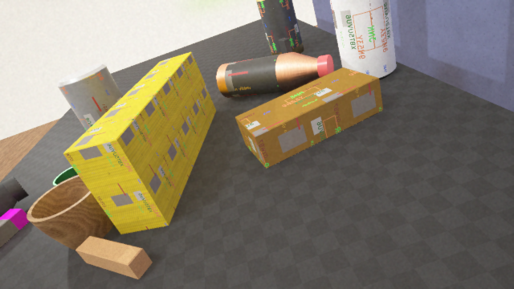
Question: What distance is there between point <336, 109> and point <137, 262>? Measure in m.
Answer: 0.223 m

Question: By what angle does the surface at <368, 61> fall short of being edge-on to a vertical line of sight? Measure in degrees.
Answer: 0 deg

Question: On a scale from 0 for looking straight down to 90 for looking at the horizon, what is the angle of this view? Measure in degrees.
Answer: 61 deg

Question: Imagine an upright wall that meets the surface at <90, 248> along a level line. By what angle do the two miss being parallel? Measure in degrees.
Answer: 89 deg

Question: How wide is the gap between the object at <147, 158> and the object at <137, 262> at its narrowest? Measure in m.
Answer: 0.018 m

